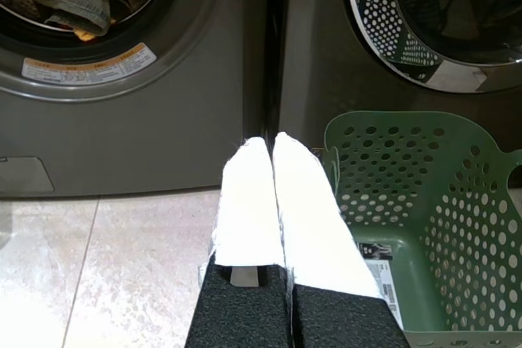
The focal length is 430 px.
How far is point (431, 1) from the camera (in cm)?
65.6
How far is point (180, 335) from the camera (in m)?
0.783
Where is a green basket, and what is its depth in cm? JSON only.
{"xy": [447, 226], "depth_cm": 78.7}
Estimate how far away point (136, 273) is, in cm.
87.7
